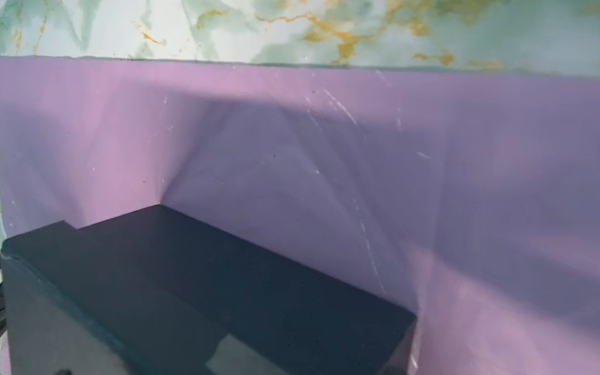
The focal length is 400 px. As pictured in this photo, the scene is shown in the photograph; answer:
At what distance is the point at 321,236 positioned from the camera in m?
0.150

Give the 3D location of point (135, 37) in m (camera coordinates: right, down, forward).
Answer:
(-0.079, -0.068, 0.179)

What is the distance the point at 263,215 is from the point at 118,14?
119 millimetres

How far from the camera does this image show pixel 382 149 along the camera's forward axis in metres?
0.135

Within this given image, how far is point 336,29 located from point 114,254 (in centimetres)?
10.7

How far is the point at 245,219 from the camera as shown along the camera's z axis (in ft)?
0.541

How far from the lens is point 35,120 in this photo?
0.235 metres

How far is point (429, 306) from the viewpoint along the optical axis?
138mm

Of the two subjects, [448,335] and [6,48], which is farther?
[6,48]

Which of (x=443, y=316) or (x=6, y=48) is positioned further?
(x=6, y=48)

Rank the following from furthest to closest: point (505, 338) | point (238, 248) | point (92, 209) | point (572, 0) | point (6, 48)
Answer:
point (6, 48) > point (92, 209) > point (238, 248) > point (505, 338) > point (572, 0)

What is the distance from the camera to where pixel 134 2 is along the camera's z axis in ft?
0.575

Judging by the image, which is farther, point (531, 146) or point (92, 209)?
point (92, 209)

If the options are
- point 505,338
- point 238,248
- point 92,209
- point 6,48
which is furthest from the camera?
point 6,48

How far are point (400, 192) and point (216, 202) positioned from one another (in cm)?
7.5

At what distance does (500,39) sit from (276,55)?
0.067m

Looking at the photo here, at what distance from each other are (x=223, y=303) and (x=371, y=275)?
0.166 ft

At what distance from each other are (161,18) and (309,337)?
13.8 centimetres

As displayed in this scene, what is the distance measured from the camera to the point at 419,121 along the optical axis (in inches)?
5.07

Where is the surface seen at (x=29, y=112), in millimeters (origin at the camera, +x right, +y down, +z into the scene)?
(-182, -47, 239)

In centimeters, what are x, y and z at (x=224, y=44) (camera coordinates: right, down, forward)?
(-3.1, -5.4, 15.6)

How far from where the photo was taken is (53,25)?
0.209 metres

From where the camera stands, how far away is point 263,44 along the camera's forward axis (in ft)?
0.485
